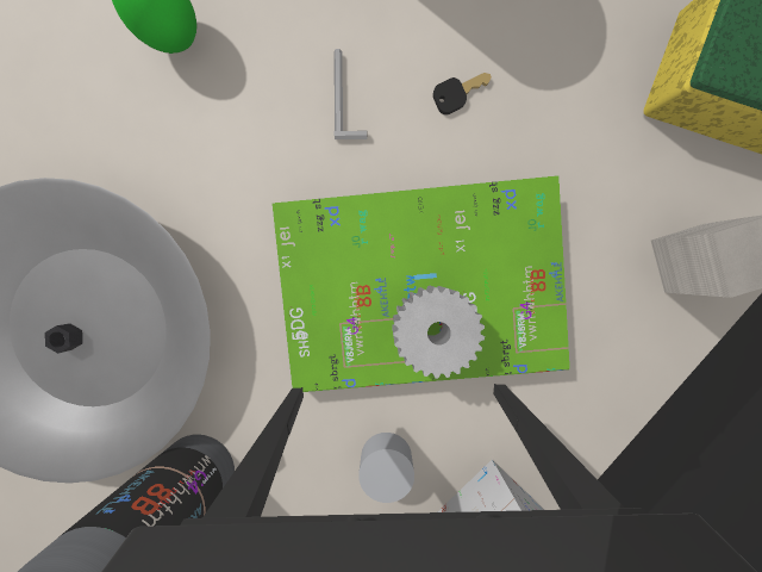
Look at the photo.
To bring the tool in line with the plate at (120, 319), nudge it left.
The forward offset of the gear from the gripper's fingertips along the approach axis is 2 cm.
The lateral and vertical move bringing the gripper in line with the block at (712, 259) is 18 cm to the right and 6 cm up.
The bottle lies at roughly 14 cm from the camera.
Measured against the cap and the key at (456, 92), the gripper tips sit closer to the cap.
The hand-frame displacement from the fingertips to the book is 1 cm to the right, 6 cm up and 6 cm forward.
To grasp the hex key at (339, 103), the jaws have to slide left.
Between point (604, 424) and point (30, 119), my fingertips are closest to point (604, 424).
